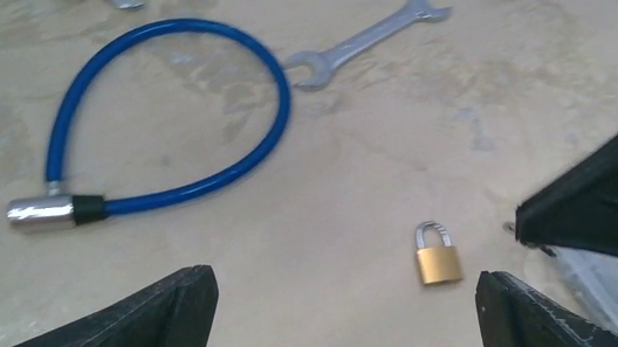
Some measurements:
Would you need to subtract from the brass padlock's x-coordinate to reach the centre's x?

yes

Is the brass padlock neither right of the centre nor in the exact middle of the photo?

no

